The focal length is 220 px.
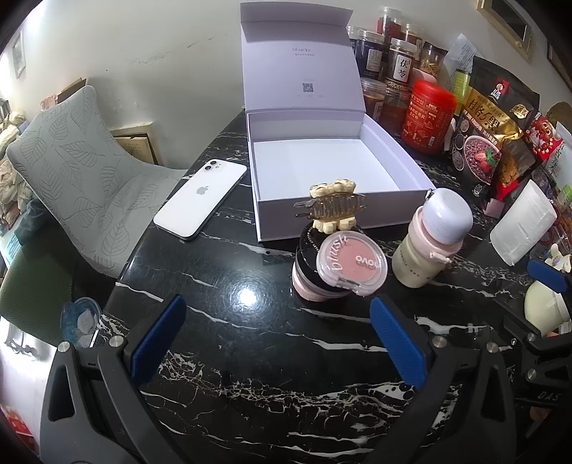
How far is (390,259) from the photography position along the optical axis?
0.226 m

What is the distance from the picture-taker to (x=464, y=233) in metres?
0.135

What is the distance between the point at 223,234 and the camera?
24.6cm

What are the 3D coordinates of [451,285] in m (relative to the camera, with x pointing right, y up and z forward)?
(0.210, -0.069, 0.200)

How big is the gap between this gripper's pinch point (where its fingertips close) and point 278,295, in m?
0.077

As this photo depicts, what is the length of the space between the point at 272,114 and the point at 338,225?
25.8 centimetres

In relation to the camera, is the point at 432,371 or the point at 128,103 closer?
the point at 432,371

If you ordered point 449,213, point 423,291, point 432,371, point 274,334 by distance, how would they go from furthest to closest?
point 423,291 → point 274,334 → point 449,213 → point 432,371

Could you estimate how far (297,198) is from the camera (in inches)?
7.89

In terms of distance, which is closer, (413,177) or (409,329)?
(409,329)

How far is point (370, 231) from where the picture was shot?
25.0 cm

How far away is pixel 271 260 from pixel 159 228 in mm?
151

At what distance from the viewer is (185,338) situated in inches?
6.72

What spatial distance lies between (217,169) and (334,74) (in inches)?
11.08

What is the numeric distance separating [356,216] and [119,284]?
284 millimetres

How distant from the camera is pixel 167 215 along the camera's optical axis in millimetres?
252

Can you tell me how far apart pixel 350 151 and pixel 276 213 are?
22.9cm

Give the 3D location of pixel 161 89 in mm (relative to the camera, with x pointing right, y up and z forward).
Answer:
(-412, 488, 571)

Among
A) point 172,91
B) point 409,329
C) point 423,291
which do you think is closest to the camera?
point 409,329

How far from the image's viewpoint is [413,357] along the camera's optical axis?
0.060m

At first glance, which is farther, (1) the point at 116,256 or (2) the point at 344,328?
(1) the point at 116,256

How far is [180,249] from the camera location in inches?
9.14

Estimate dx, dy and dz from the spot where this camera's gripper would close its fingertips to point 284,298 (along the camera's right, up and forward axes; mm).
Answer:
(5, -31, 69)

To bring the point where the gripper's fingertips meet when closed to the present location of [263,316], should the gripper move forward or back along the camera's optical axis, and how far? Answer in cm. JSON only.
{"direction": "forward", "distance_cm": 5.8}

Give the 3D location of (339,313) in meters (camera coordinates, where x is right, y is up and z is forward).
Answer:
(0.057, -0.079, 0.190)

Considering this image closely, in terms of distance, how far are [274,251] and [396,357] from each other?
0.172 m

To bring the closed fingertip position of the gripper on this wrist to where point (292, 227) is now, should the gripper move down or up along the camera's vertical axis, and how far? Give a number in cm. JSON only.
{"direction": "up", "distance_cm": 3.6}
